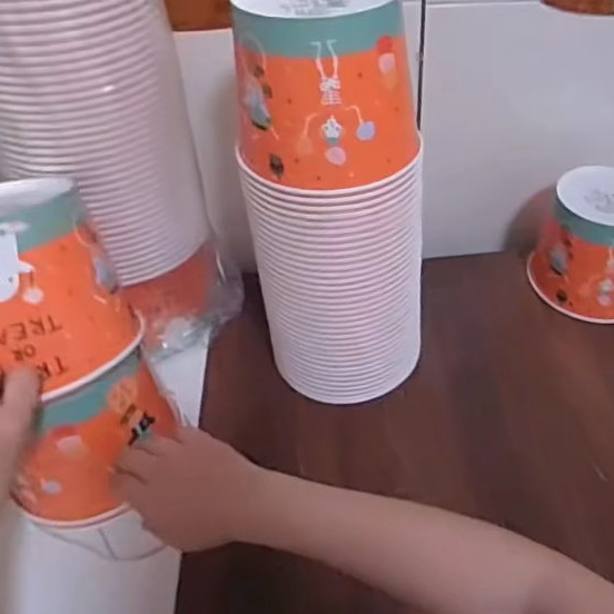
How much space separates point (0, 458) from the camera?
0.461m

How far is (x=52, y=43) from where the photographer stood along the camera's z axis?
0.482 metres

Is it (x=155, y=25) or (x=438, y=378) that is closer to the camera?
(x=155, y=25)

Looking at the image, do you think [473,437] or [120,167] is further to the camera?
[473,437]

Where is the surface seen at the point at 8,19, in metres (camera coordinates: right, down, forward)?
(-0.210, -0.207, 0.469)

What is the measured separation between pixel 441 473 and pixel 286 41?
0.431 m

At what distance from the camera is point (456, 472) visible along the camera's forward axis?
0.628m

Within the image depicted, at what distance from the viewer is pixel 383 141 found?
48.6 centimetres

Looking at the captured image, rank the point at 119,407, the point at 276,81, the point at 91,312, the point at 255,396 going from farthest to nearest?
the point at 255,396, the point at 119,407, the point at 91,312, the point at 276,81

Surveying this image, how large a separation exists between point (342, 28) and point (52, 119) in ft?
0.792

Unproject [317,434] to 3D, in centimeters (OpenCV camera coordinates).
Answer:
(1.5, 13.1, 67.4)

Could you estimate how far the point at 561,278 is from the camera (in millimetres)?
732

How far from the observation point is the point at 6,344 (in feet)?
1.590

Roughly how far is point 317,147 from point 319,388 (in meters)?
0.296

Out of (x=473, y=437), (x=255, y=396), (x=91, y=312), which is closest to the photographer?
(x=91, y=312)

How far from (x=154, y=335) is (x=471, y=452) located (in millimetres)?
363

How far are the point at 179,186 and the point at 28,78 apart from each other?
0.547 feet

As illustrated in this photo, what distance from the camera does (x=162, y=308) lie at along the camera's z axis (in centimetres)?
71.7

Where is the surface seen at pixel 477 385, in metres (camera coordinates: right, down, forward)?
(0.190, 0.086, 0.680)

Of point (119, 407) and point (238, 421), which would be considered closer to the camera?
point (119, 407)

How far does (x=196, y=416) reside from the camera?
0.705m

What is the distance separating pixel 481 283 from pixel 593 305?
0.144 metres

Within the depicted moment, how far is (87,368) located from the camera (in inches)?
20.46
